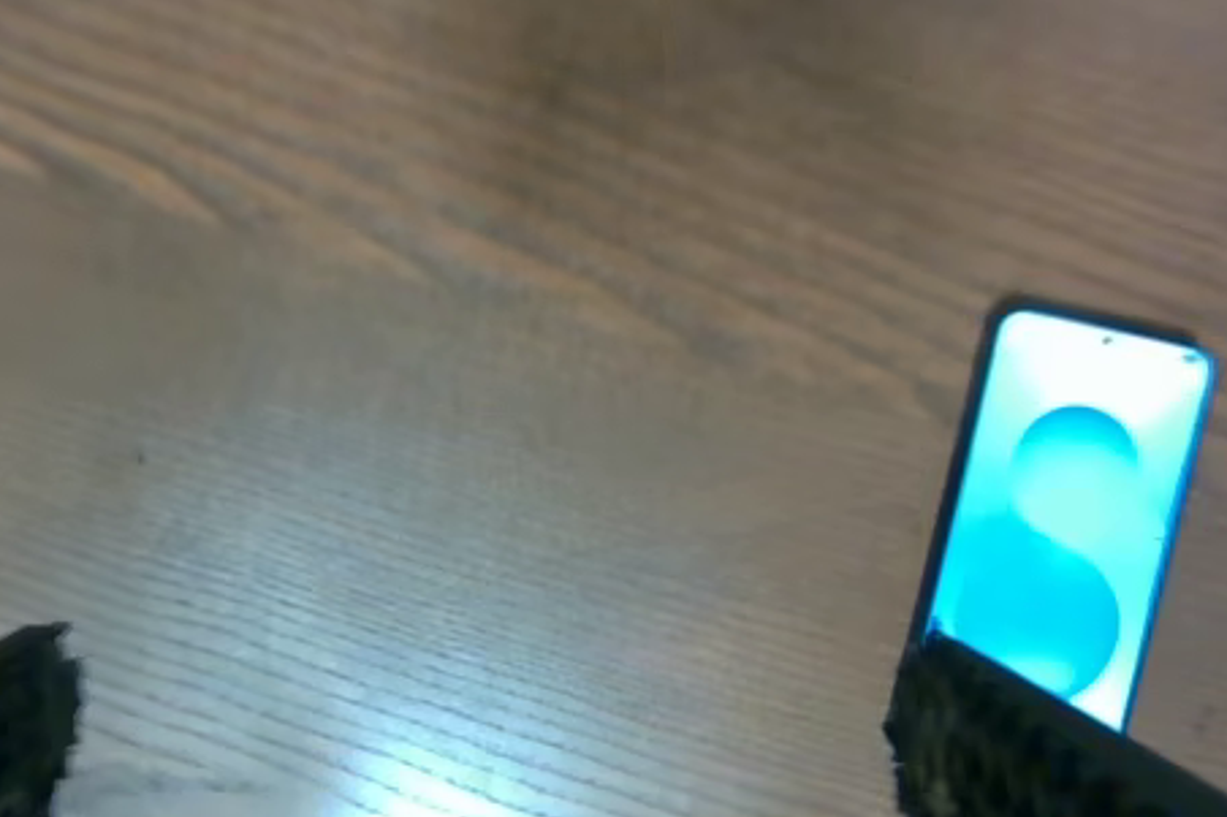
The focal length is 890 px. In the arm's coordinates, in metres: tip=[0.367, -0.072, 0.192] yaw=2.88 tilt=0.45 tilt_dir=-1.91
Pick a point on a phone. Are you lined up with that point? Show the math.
Phone: pixel (1087, 411)
Where the gripper would land: (466, 464)
Offset right in the picture ≈ 0.205 m
Offset up in the picture ≈ 0.020 m
Picture right, in the arm's axes = (cos(yaw), sin(yaw)) = (cos(2.88), sin(2.88)) = (-0.966, 0.259)
Picture up, in the arm's axes = (-sin(yaw), cos(yaw)) = (-0.259, -0.966)
Move = offset right × picture right + offset up × picture up = 0.205 × (-0.966, 0.259) + 0.020 × (-0.259, -0.966) = (-0.203, 0.034) m
New position = tip + move = (0.367, -0.072) + (-0.203, 0.034) = (0.164, -0.038) m
Distance to move = √((-0.203)² + 0.034²) = 0.206 m
Lined up (within 0.02 m)? 0.206 ≥ 0.02, so no
